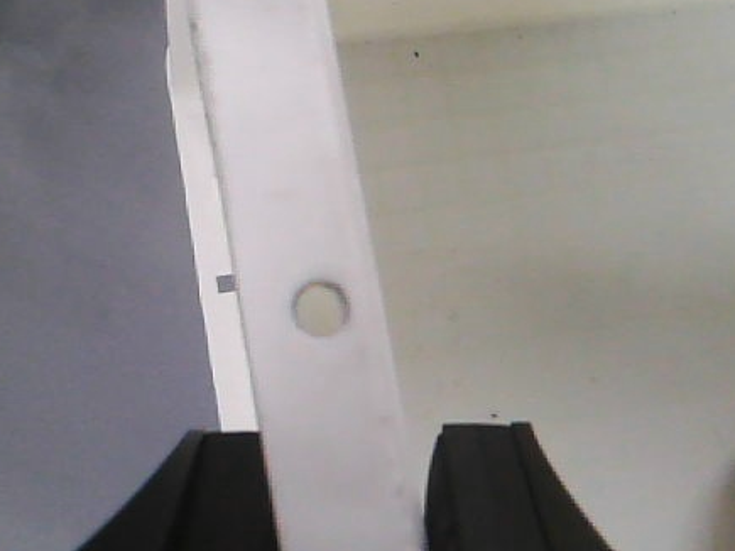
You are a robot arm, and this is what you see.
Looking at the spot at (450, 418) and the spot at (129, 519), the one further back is the spot at (450, 418).
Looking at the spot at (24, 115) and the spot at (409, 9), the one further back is the spot at (24, 115).
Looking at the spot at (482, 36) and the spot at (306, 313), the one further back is the spot at (482, 36).
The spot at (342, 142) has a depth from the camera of 9 centimetres.
